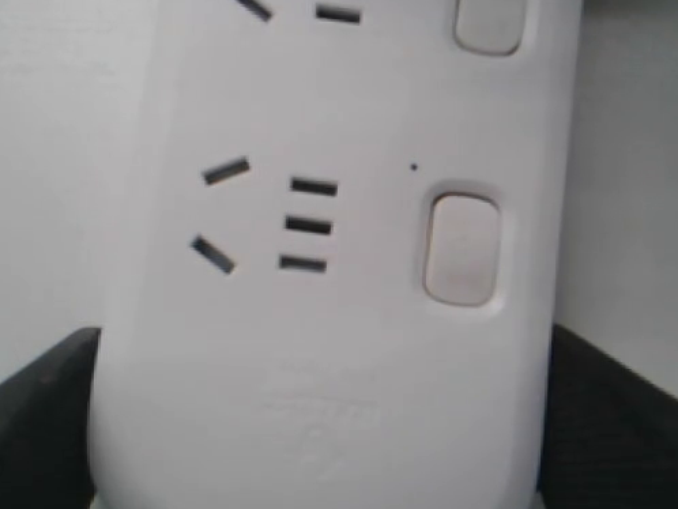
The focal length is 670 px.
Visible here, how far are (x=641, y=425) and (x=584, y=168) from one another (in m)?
0.069

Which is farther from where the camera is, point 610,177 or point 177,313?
point 610,177

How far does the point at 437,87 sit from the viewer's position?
11.1cm

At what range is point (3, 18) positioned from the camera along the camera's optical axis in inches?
5.27

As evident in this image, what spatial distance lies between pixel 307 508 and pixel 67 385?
0.040 metres

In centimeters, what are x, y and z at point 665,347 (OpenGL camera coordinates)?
(6.7, -1.9, -14.3)

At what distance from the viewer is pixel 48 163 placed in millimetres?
132

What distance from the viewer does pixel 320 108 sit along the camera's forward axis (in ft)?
0.344

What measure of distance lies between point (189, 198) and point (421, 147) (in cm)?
3.8

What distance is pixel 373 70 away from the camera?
107mm

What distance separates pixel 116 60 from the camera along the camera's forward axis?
0.444 feet

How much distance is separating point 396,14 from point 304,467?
75mm

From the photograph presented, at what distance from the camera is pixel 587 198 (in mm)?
144

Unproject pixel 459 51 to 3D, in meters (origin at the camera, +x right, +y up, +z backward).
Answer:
(0.020, 0.034, -0.112)

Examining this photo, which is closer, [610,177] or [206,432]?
[206,432]

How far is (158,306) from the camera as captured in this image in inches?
4.07

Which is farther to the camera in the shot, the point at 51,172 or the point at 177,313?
the point at 51,172

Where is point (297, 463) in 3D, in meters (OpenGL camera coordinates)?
(-0.006, -0.031, -0.103)

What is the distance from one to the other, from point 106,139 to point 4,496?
7.4 centimetres

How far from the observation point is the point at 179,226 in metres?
0.102
